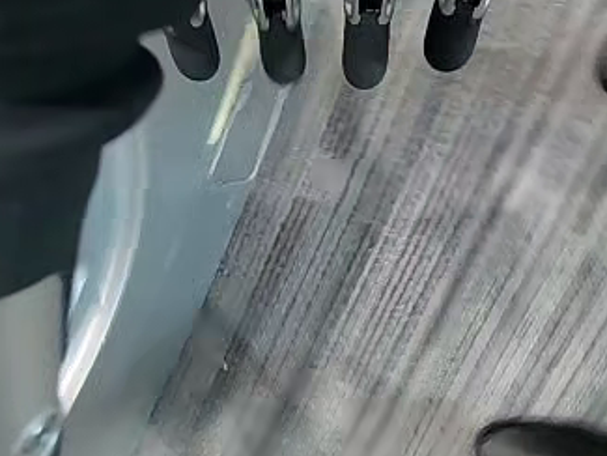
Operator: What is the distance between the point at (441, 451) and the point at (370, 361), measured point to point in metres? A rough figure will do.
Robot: ~0.10 m.
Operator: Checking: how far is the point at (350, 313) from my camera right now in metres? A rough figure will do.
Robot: ~0.51 m.
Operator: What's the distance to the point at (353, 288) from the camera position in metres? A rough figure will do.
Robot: ~0.51 m.
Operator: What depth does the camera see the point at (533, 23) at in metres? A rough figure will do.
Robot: ~0.46 m.
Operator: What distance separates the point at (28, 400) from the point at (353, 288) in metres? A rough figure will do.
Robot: ~0.44 m.
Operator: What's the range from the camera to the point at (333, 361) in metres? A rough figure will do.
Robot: ~0.52 m.
